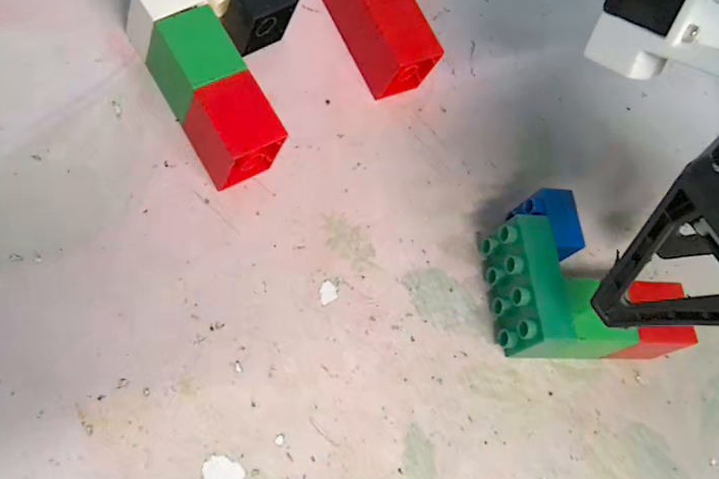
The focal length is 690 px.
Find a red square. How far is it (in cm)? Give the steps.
Pixel: (232, 126)
Edges: (196, 151), (271, 107)
Apparent size = √((271 − 196)² + (151 − 107)²) = 87 px
Real size ≈ 4.2 cm
Depth = focal length × real size ÷ apparent size = 690 × 4.2 ÷ 87 = 33.3 cm
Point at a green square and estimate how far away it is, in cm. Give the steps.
Pixel: (191, 57)
Edges: (155, 79), (228, 35)
Apparent size = √((228 − 155)² + (79 − 35)²) = 85 px
Real size ≈ 4.1 cm
Depth = focal length × real size ÷ apparent size = 690 × 4.1 ÷ 85 = 33.3 cm
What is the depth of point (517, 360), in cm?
36.1
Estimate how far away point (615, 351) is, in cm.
36.4
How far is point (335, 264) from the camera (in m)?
0.35
